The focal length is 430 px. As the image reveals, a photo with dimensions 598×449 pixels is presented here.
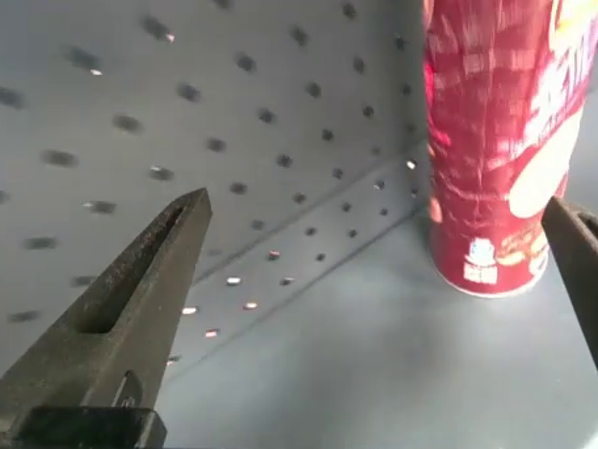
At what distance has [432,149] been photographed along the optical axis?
19.3 centimetres

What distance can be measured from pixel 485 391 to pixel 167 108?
7.37 inches

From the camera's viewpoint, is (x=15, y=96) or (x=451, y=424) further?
(x=451, y=424)

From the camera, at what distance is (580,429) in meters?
0.175

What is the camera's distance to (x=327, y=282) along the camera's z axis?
261 millimetres

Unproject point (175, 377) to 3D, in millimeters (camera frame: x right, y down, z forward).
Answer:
(-69, 86, 245)

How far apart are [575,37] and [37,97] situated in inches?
6.80

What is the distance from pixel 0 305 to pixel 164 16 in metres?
0.124

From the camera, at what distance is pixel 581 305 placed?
0.099 meters

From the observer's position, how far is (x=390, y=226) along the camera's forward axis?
27.2 centimetres

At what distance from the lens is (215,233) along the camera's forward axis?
0.677 feet

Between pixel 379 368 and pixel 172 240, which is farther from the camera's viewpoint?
pixel 379 368

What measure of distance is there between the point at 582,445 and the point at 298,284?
0.161m

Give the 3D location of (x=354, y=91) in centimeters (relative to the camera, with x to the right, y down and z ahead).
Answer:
(2.7, -6.3, 20.2)

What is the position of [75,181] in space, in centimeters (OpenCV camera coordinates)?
(-8.0, -1.5, 16.2)

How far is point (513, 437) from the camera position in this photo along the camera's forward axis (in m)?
0.179

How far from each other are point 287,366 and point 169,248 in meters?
0.153

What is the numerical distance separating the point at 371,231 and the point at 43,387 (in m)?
0.212

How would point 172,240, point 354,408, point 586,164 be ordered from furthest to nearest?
point 586,164 > point 354,408 > point 172,240

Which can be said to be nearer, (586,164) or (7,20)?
(7,20)

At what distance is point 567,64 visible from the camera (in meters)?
0.138

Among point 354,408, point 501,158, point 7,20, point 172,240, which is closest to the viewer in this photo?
point 172,240

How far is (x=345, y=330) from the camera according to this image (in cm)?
24.0
